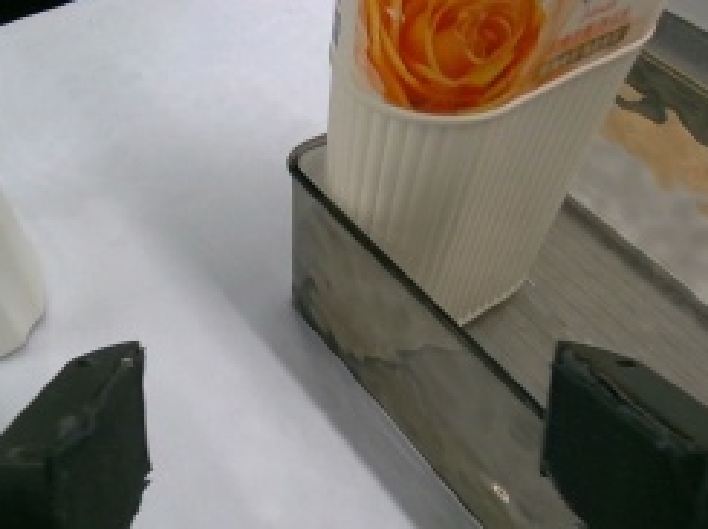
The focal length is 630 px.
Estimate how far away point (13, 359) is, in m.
0.251
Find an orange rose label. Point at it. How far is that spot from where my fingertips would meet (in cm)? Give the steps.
Where the fingertips would meet: pixel (340, 382), depth ≈ 11.2 cm
Orange rose label: pixel (446, 56), depth ≈ 13.8 cm
Ahead = object depth - fingertip depth = 13.8 - 11.2 = 2.6 cm
Right of the fingertips ≈ 2.5 cm
Down from the fingertips ≈ -7.0 cm
Distance = sqrt(ahead^2 + right^2 + down^2) = sqrt(2.6^2 + 2.5^2 + (-7.0)^2) = 7.9 cm
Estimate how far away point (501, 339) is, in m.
0.259
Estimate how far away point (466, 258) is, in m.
0.211
